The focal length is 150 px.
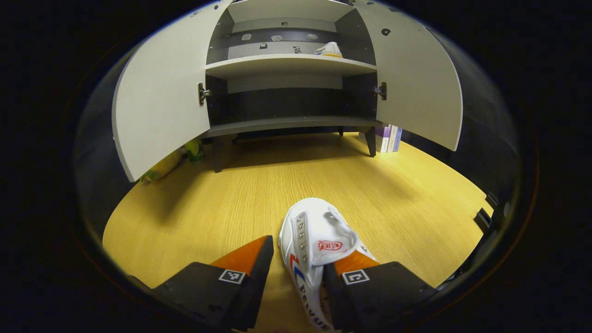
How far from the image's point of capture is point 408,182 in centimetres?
29.6

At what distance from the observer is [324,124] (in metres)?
0.337

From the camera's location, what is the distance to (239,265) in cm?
8.5

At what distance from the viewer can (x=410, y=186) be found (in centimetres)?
28.2

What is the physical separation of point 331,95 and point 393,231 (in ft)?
2.081

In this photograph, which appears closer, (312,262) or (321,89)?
(312,262)

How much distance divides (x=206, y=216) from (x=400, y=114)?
0.487 meters

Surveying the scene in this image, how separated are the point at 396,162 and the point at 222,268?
508 mm

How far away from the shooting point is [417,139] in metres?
0.688

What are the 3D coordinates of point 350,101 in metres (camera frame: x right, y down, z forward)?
(0.215, -0.297, 0.502)

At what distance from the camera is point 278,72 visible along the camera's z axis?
43.8cm

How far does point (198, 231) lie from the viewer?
0.195 metres

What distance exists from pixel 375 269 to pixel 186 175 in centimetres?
50.0

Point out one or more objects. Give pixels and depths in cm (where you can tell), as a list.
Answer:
- shoe cabinet (286, 122): 32.2 cm
- white shoe (319, 236)
- wooden floor (222, 203): 26.9 cm
- yellow-green plush toy (162, 166)

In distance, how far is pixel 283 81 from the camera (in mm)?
520

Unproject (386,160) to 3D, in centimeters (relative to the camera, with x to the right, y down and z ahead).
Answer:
(29.0, -2.9, 41.0)

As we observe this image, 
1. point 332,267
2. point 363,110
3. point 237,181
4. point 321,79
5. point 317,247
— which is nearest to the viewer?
point 332,267

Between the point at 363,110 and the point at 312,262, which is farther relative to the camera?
the point at 363,110
